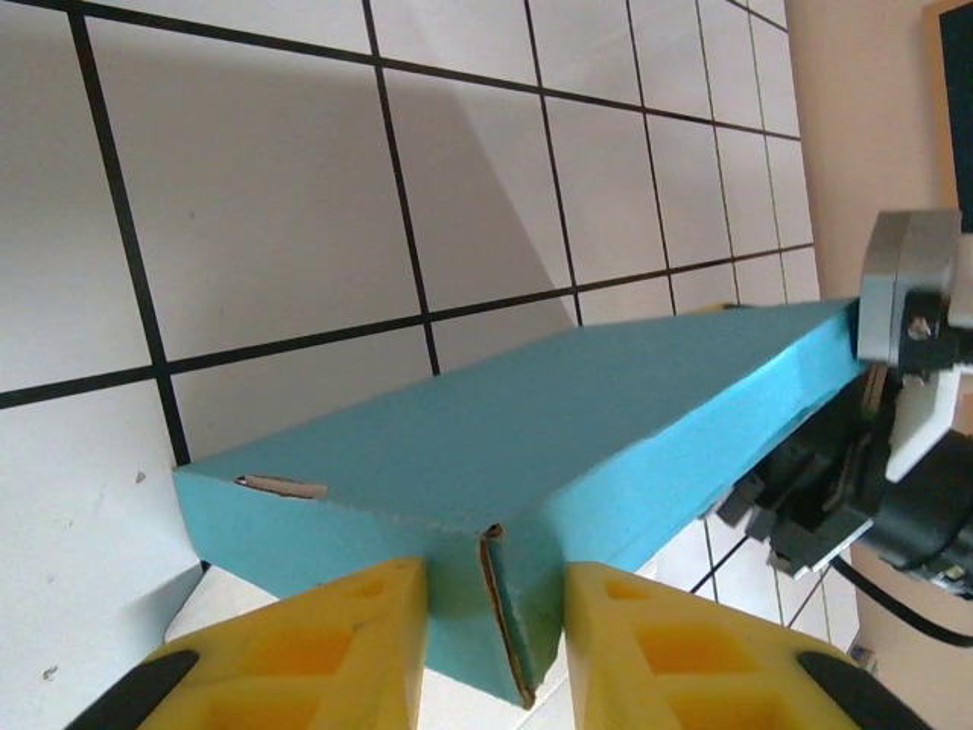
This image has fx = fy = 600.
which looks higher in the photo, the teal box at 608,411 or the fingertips The teal box at 608,411 is higher in the photo.
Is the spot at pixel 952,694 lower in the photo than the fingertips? Yes.
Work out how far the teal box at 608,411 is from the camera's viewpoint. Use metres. 0.139 m, roughly.
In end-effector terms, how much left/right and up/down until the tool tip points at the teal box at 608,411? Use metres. 0.027 m to the right and 0.002 m up, then it's aligned.
